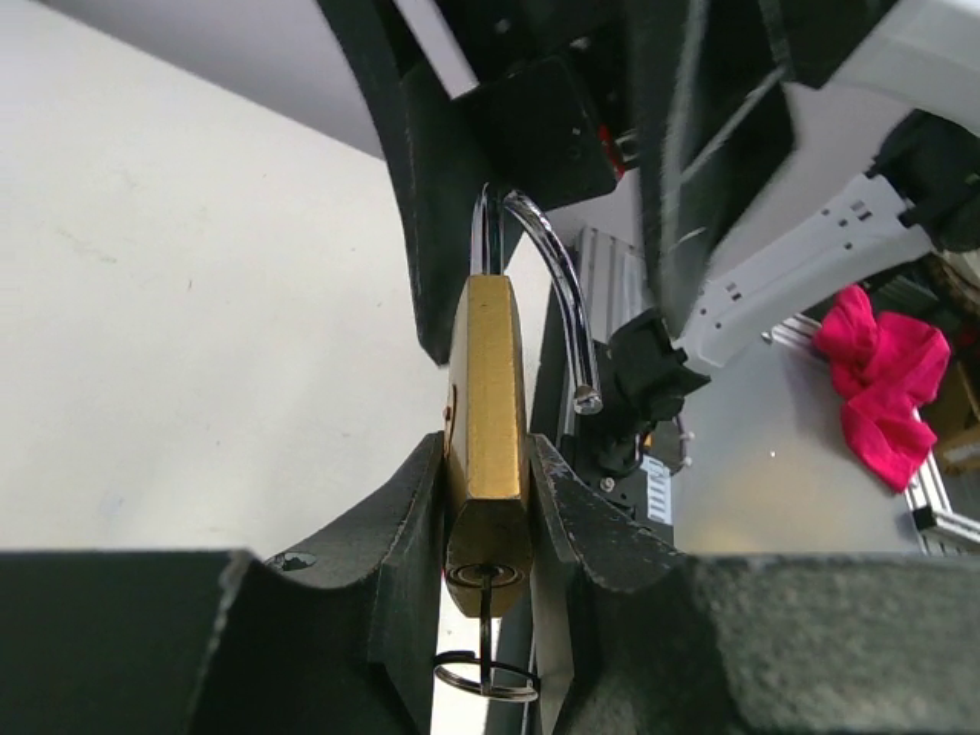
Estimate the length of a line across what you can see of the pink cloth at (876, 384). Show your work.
True span ≈ 19.7 cm
Endpoints: (846, 440), (913, 319)
Span in pixels = √((913 − 846)² + (440 − 319)²) = 138 px
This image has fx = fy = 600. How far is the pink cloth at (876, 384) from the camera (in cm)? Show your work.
Depth = focal length × true span / span in pixels = 600 × 19.7 / 138 = 85.7 cm
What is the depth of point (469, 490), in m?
0.100
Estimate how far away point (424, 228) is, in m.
0.177
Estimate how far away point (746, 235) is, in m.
0.809
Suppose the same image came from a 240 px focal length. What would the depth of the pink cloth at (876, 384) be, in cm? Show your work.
Depth = focal length × true span / span in pixels = 240 × 19.7 / 138 = 34.3 cm
